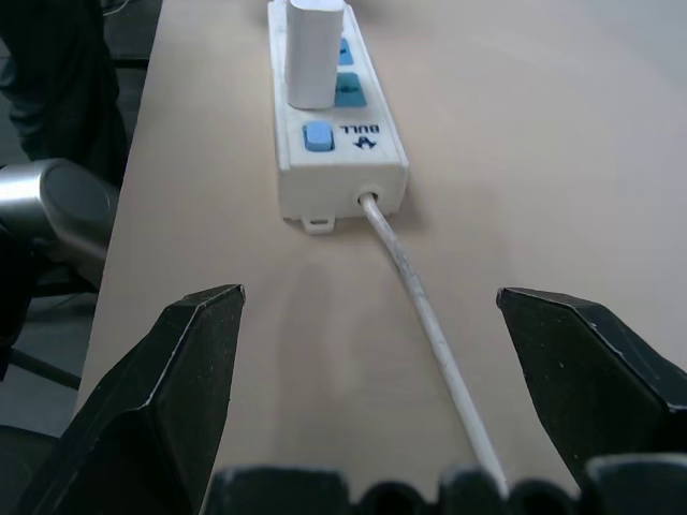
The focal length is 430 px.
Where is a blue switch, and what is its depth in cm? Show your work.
Position in the image: (318, 138)
Endpoints: (304, 136), (332, 136)
Span in the image = 332 - 304 = 28 px
Actual span ≈ 1.2 cm
Depth = focal length * actual span / span in the image = 430 * 1.2 / 28 = 18.4 cm
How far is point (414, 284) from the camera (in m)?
0.176
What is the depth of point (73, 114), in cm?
89.5
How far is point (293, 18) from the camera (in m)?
0.171
